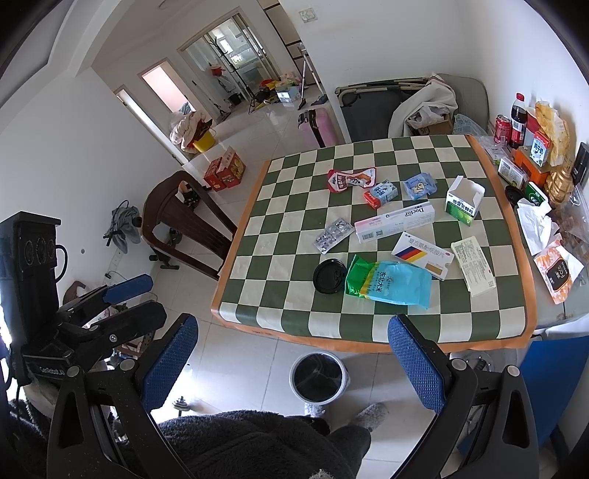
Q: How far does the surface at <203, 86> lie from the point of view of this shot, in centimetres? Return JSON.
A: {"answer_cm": 358}
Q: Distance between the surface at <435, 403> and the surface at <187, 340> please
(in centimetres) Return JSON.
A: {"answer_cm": 12}
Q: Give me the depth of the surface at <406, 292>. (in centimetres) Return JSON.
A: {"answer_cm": 42}
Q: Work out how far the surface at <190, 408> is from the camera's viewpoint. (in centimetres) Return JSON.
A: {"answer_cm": 123}
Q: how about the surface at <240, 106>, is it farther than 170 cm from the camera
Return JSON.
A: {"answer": true}
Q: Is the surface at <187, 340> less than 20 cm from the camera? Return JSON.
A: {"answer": true}
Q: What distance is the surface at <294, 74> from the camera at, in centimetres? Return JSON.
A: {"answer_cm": 313}
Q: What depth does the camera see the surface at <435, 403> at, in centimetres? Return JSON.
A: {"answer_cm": 6}
